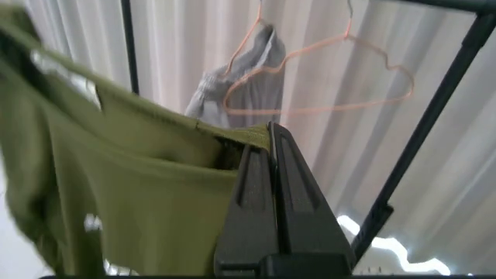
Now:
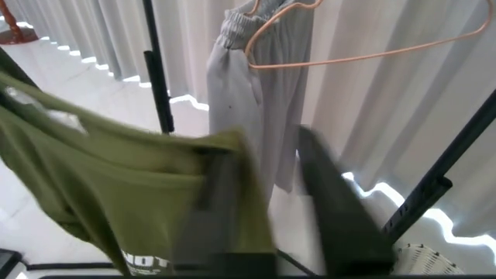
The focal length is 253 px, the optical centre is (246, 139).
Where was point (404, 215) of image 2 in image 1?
[361, 238]
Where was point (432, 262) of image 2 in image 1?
out of view
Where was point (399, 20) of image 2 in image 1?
[345, 76]
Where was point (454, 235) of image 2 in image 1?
[409, 262]
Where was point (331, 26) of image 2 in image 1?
[290, 79]
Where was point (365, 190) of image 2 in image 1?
hidden
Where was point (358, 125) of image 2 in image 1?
[318, 164]
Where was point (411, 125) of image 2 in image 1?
[362, 162]
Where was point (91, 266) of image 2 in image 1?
out of view
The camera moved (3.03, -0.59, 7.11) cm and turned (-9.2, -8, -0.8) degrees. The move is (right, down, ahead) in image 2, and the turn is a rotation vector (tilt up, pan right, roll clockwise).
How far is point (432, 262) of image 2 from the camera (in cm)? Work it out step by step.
In image 1: out of view, so can't triangulate
Depth by eye ~ 61.6 cm
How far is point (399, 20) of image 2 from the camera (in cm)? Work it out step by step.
In image 1: (345, 76)
Lens distortion: small
Corrected for the turn = (345, 76) rotated by (9.2, 8, 0.8) degrees = (397, 26)
Shift in y = 26 - 20 = 6 px, too small to triangulate
Depth by eye ~ 85.5 cm
